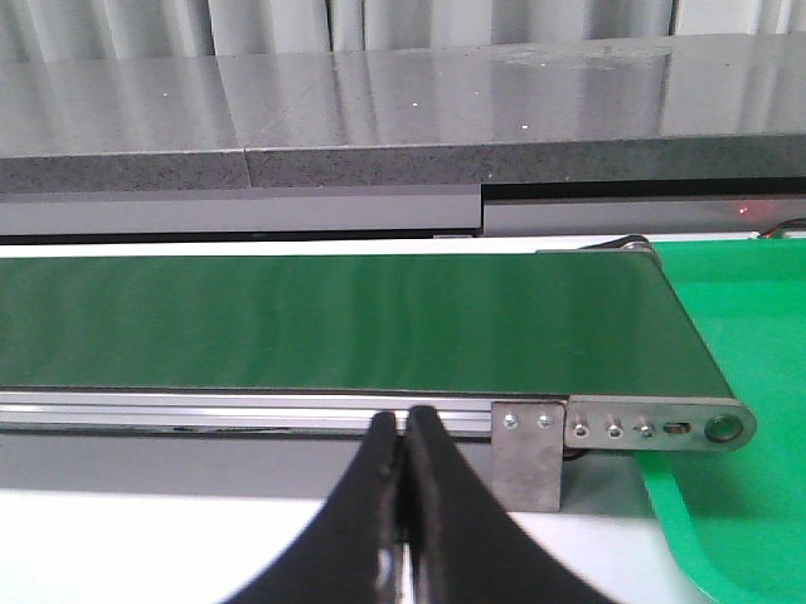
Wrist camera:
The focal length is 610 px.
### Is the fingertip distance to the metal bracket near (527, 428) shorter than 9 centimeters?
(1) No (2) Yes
1

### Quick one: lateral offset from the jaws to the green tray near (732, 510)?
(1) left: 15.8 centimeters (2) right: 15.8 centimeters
2

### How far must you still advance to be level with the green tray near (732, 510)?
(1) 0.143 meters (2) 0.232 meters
1

